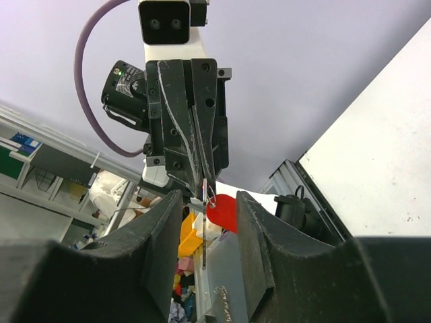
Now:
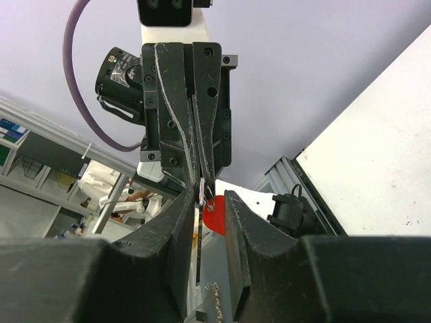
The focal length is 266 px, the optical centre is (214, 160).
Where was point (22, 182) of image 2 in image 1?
[35, 194]
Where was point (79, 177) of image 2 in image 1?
[89, 187]
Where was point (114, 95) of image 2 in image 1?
[119, 105]
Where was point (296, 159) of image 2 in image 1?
[299, 161]
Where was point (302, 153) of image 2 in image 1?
[305, 156]
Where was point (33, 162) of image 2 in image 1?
[45, 175]
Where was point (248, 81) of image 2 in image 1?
[248, 87]
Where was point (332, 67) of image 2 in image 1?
[330, 70]
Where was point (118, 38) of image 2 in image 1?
[122, 51]
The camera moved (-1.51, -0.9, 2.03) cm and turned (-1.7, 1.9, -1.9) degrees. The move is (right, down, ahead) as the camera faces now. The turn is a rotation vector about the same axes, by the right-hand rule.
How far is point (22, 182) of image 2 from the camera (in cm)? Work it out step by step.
Match in image 1: (35, 194)
Lens distortion: small
With the camera's turn undone = (35, 194) rotated by (1.7, -1.9, 1.9) degrees = (22, 180)
Disparity in y = 180 - 182 = -2 px, too small to triangulate
Estimated depth ~ 272.4 cm
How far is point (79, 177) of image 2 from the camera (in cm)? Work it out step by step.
Match in image 1: (89, 187)
Lens distortion: small
With the camera's turn undone = (89, 187) rotated by (1.7, -1.9, 1.9) degrees = (78, 175)
Disparity in y = 175 - 177 = -2 px, too small to triangulate
Estimated depth ~ 93.0 cm
